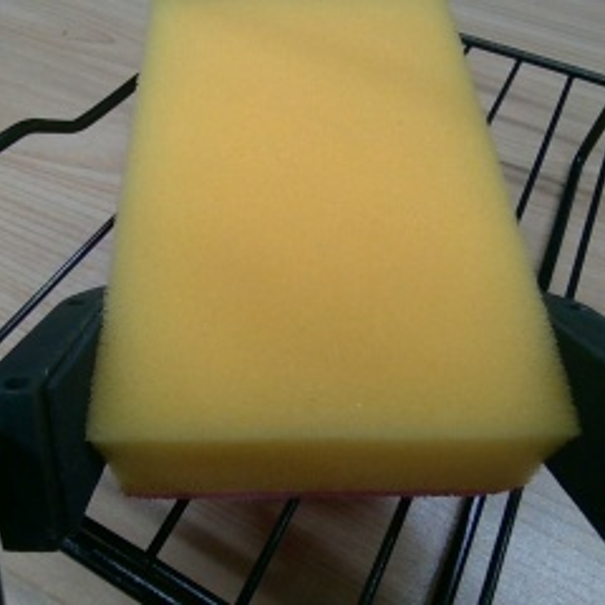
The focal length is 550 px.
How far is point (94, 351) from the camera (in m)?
0.08
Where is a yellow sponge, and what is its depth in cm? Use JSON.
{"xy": [328, 356], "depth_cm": 7.3}
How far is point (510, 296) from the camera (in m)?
0.08
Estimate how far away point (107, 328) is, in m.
0.08
